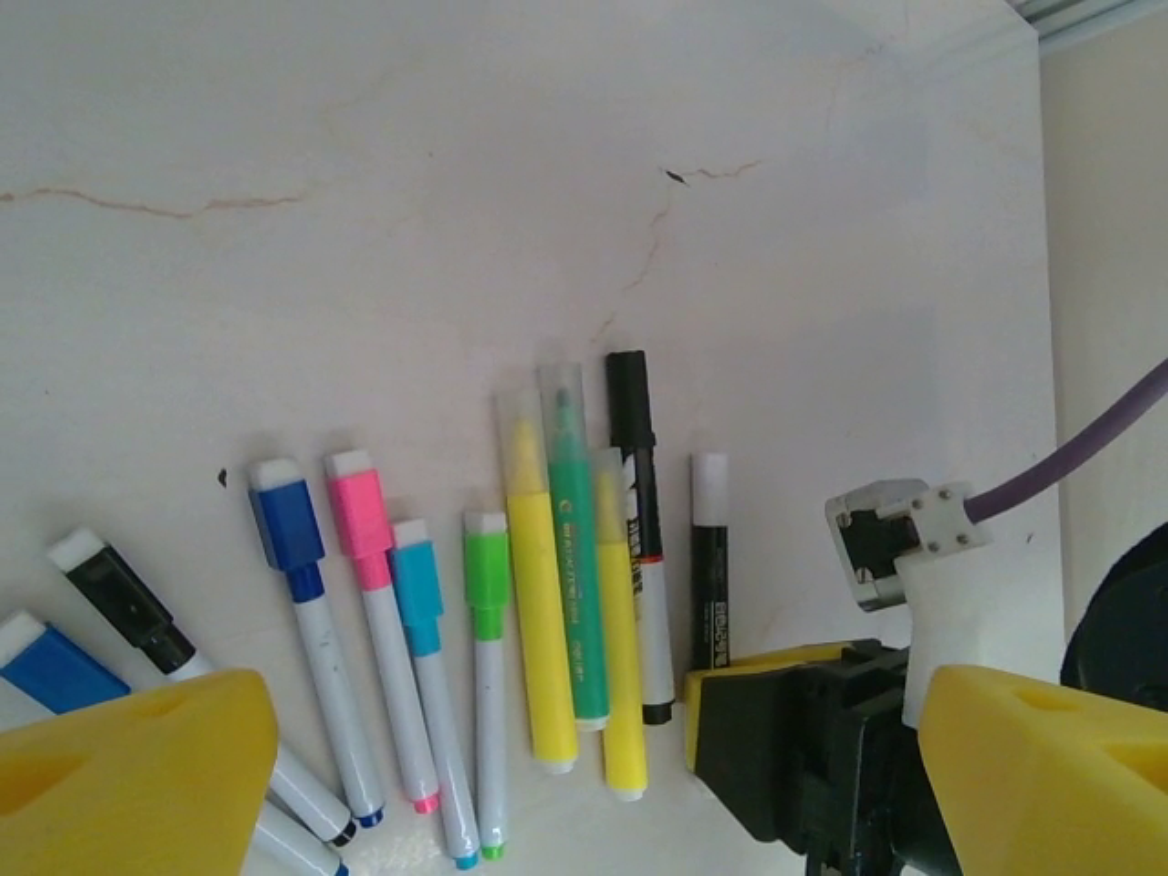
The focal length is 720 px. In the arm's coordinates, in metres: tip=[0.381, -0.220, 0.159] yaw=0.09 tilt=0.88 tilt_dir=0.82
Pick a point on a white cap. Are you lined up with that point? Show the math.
White cap: at (707, 466)
Going straight down, the gripper lands at: (265, 602)
Offset right in the image ≈ 0.178 m
Offset up in the image ≈ 0.041 m
Image right, in the arm's axes = (cos(yaw), sin(yaw)) = (cos(0.09), sin(0.09)) = (0.996, 0.090)
Image up, in the arm's axes = (-sin(yaw), cos(yaw)) = (-0.090, 0.996)
Move = offset right × image right + offset up × image up = 0.178 × (0.996, 0.090) + 0.041 × (-0.090, 0.996) = (0.174, 0.057) m
Target = tip + move = (0.381, -0.220) + (0.174, 0.057) = (0.555, -0.163) m
Length of the move = √(0.174² + 0.057²) = 0.183 m
Lined up (within 0.02 m)? 0.183 ≥ 0.02, so no
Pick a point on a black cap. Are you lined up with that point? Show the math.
Black cap: at (626, 375)
Going straight down, the gripper lands at: (265, 602)
Offset right in the image ≈ 0.127 m
Offset up in the image ≈ 0.075 m
Image right, in the arm's axes = (cos(yaw), sin(yaw)) = (cos(0.09), sin(0.09)) = (0.996, 0.090)
Image up, in the arm's axes = (-sin(yaw), cos(yaw)) = (-0.090, 0.996)
Move = offset right × image right + offset up × image up = 0.127 × (0.996, 0.090) + 0.075 × (-0.090, 0.996) = (0.120, 0.086) m
Target = tip + move = (0.381, -0.220) + (0.120, 0.086) = (0.501, -0.134) m
Length of the move = √(0.120² + 0.086²) = 0.148 m
Lined up (within 0.02 m)? 0.148 ≥ 0.02, so no
